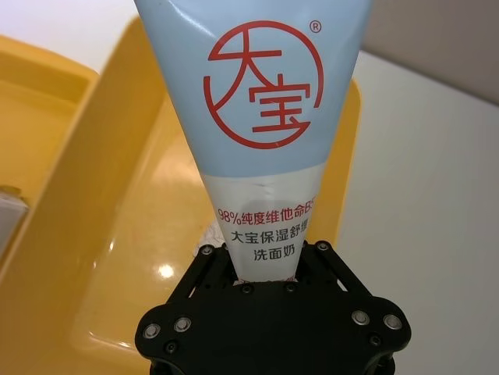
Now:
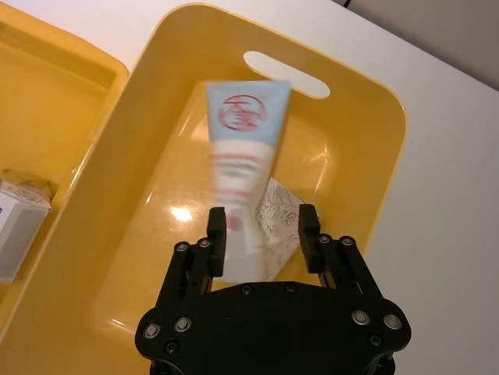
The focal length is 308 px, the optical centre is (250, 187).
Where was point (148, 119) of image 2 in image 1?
[121, 121]
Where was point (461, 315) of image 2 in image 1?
[443, 284]
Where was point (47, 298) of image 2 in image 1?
[23, 302]
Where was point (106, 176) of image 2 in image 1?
[83, 172]
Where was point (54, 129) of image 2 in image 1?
[26, 148]
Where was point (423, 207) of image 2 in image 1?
[390, 186]
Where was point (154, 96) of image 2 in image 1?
[126, 98]
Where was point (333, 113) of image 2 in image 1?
hidden
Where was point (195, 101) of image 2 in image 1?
[165, 110]
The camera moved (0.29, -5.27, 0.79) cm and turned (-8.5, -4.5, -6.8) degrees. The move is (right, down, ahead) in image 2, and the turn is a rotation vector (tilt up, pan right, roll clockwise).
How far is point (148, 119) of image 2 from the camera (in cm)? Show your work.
In image 1: (121, 121)
Lens distortion: small
With the camera's turn undone = (121, 121) rotated by (8.5, 4.5, 6.8) degrees = (155, 60)
Shift in y = 60 - 119 = -59 px
Pixels from centre = 60 - 187 = -127 px
Depth = (focal length * move down - pixels from centre * move ahead) / shift = (308 * (-5.27) - (-127) * 0.79) / (-59) = (-1623.16 - (-100.33)) / (-59) = -1522.83 / (-59) = 25.8 cm
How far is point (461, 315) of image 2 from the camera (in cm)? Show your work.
In image 1: (443, 284)
Lens distortion: small
With the camera's turn undone = (443, 284) rotated by (8.5, 4.5, 6.8) degrees = (459, 263)
Shift in y = 263 - 315 = -52 px
Pixels from centre = 263 - 187 = 76 px
Depth = (focal length * move down - pixels from centre * move ahead) / shift = (308 * (-5.27) - 76 * 0.79) / (-52) = (-1623.16 - 60.04) / (-52) = -1683.2 / (-52) = 32.4 cm
